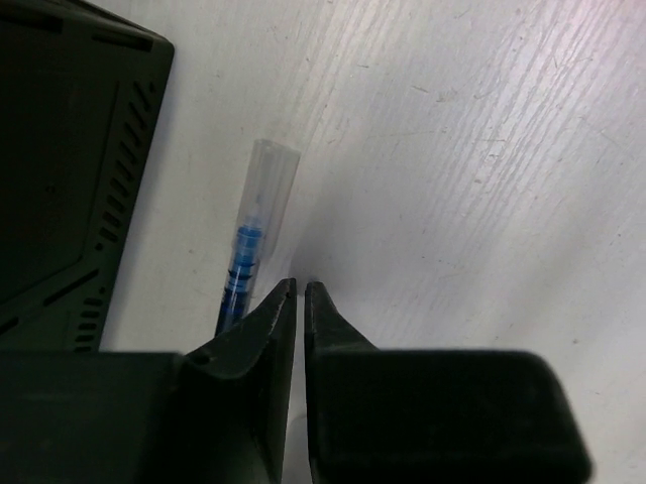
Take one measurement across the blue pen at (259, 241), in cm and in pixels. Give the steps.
Physical span ~ 1.5 cm
Opposite edges: (235, 236), (275, 245)
Span in pixels = sqrt((275 - 235)**2 + (245 - 236)**2) = 41 px
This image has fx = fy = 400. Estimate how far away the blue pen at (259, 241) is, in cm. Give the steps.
Depth = focal length * physical span / span in pixels = 400 * 1.5 / 41 = 14.6 cm
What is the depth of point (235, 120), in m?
0.136
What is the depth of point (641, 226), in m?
0.128
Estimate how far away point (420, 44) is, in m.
0.120
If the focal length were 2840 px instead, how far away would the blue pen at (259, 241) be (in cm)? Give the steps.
Depth = focal length * physical span / span in pixels = 2840 * 1.5 / 41 = 103.9 cm
